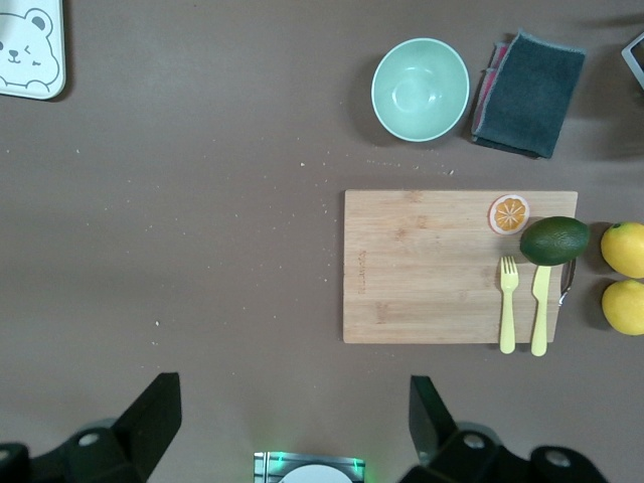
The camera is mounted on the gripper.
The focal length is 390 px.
[request] How much distance separates the camera from the spot at (438, 202) in centimetres? Roughly is fine.
[reply] 55 centimeters
[request] Which is nearer in depth, the spot at (485, 314) or the spot at (538, 78)?
[reply] the spot at (538, 78)
[request] Let me check the distance from the spot at (545, 207) to the spot at (620, 199). [centimetres] Roughly is fine.
[reply] 11 centimeters
[request] Distance between the spot at (485, 314) and the spot at (438, 202) please
[centimetres] Roughly is fine.
[reply] 19 centimeters
[request] ok so the spot at (365, 415) and the spot at (545, 207), which one is further away from the camera in this shot
[reply] the spot at (365, 415)
[request] Length of the straight line joining the spot at (538, 78) and the spot at (365, 415) in centimetres? Roughly is fine.
[reply] 56 centimeters
